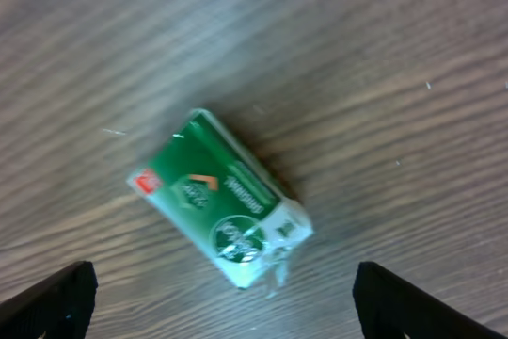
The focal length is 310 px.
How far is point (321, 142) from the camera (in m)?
0.17
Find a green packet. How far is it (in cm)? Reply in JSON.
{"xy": [209, 186], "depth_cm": 15.3}
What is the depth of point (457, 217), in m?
0.18
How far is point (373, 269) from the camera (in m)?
0.08
